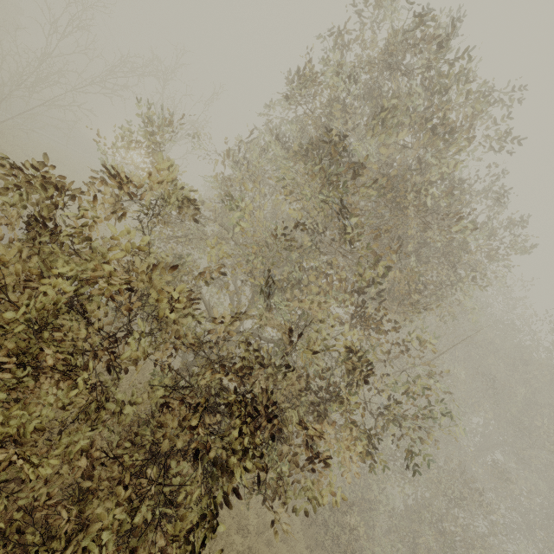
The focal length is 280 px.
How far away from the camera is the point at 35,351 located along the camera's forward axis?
9.79 ft

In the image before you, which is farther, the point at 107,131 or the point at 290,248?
the point at 107,131

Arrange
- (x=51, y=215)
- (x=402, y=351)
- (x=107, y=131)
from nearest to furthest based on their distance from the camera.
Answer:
(x=51, y=215), (x=402, y=351), (x=107, y=131)

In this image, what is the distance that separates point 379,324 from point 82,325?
4.30 m

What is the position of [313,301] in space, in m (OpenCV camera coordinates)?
(0.61, 0.41, 4.57)

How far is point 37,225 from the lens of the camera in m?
3.61

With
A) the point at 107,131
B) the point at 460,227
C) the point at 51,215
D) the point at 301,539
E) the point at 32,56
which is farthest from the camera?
the point at 107,131

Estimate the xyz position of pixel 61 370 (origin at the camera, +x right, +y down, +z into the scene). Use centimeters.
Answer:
(-278, 121, 358)

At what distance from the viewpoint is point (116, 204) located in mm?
4770

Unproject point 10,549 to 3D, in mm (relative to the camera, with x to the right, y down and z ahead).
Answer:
(-3423, 3501, 3562)

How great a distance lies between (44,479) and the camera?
3.52m

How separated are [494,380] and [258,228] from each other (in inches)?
476

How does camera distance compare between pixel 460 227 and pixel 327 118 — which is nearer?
pixel 460 227

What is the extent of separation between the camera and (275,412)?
4523mm

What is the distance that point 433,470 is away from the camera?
41.3ft

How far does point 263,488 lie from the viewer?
16.3 ft

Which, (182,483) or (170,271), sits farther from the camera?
(182,483)

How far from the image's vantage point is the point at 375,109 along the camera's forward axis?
563 centimetres

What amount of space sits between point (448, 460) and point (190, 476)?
15.9 m

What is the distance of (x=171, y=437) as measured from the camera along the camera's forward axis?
2.89 meters

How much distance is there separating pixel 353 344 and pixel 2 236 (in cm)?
451
